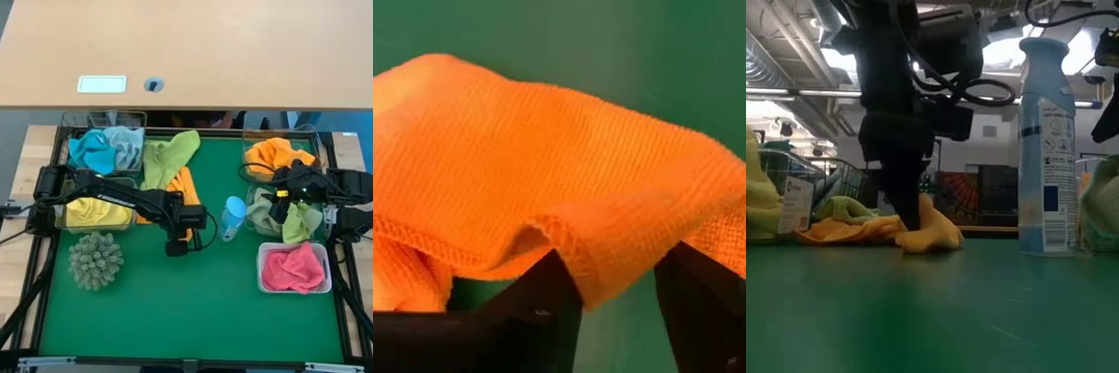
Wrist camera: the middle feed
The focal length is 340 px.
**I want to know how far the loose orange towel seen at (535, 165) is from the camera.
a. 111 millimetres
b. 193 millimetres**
a.

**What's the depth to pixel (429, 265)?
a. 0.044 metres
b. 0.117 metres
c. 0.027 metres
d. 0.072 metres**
b.

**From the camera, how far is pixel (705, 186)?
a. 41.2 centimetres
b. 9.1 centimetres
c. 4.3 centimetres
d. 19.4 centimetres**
b.

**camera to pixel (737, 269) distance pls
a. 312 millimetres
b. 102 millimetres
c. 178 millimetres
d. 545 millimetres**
b.

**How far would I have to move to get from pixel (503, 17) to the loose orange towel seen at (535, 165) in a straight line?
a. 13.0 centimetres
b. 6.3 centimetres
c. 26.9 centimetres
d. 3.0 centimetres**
b.

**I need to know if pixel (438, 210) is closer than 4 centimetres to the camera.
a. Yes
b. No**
b.

